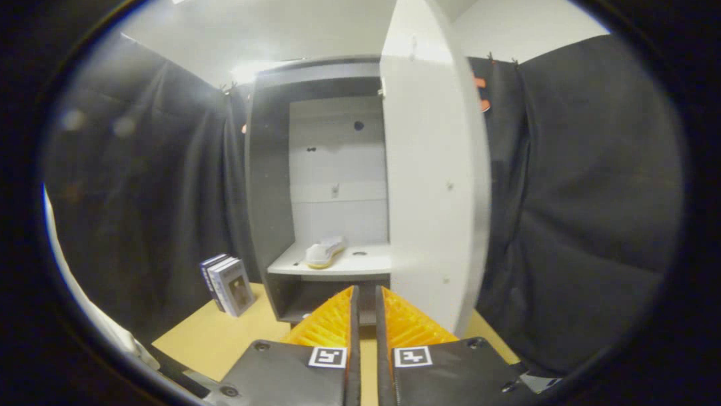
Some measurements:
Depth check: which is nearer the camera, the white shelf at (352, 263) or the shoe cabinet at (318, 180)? the white shelf
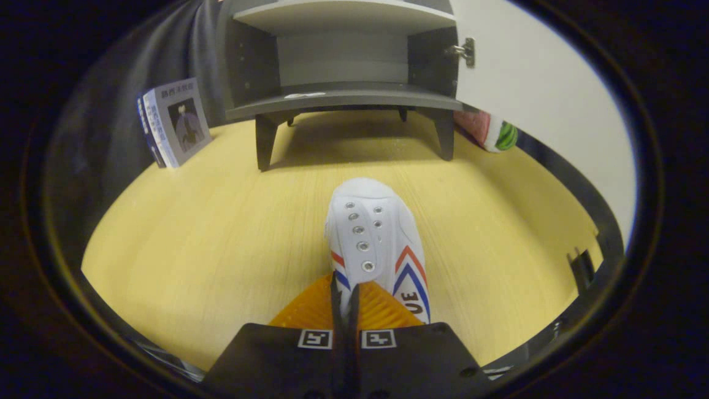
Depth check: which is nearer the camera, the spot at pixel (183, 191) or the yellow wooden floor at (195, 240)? the yellow wooden floor at (195, 240)
